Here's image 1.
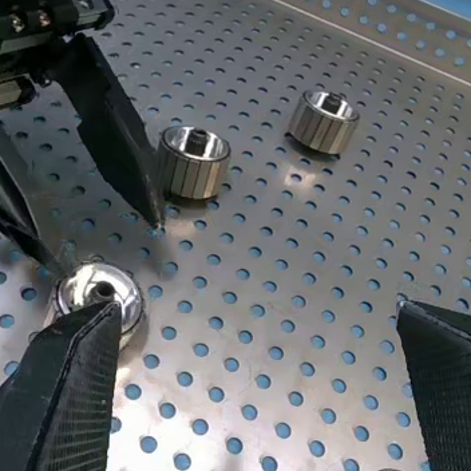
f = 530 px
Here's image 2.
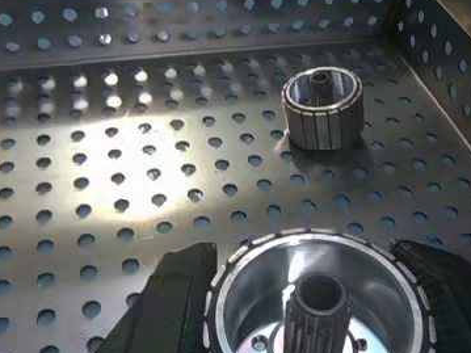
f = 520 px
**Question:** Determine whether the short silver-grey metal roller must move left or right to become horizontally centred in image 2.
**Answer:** left

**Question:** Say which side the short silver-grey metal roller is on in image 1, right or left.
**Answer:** right

